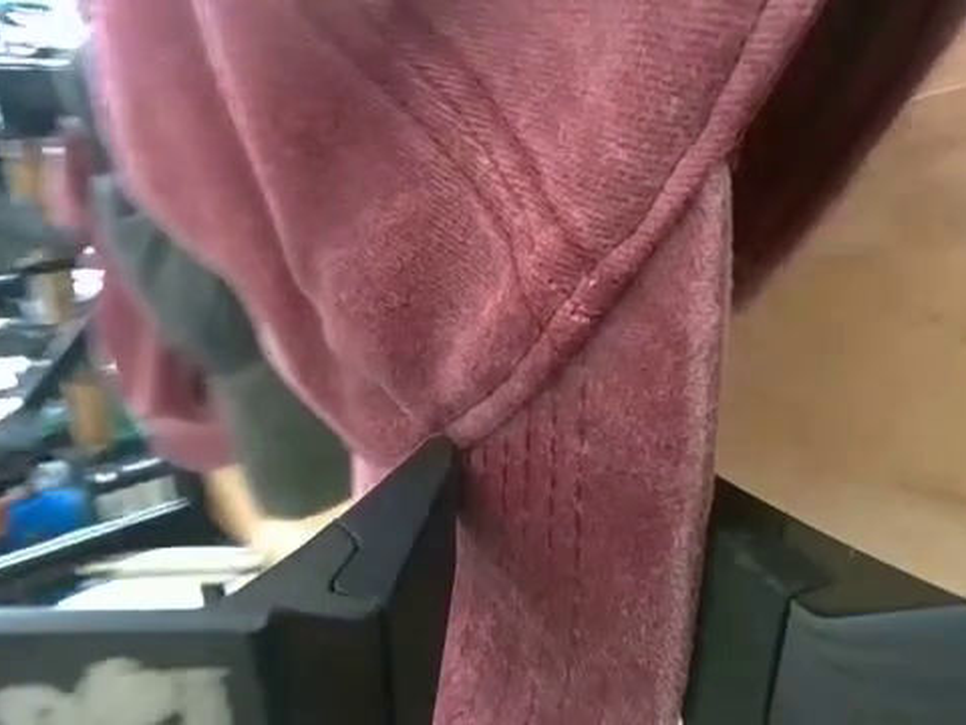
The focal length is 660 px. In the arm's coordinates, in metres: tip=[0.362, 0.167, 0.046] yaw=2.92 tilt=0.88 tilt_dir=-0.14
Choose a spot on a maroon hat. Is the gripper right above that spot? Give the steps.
Maroon hat: pixel (584, 464)
Where the gripper would land: (553, 473)
Error right in the image ~ 0.016 m
Error up in the image ~ 0.014 m
Image right, in the arm's axes = (cos(yaw), sin(yaw)) = (cos(2.92), sin(2.92)) = (-0.976, 0.220)
Image up, in the arm's axes = (-sin(yaw), cos(yaw)) = (-0.220, -0.976)
Move = error right * image right + error up * image up = 0.016 * (-0.976, 0.220) + 0.014 * (-0.220, -0.976) = (-0.019, -0.010) m
Goal = tip + move = (0.362, 0.167) + (-0.019, -0.010) = (0.343, 0.157) m
Length of the move = sqrt((-0.019)**2 + (-0.010)**2) = 0.021 m
Lined up (within 0.02 m)? 0.021 >= 0.02, so no
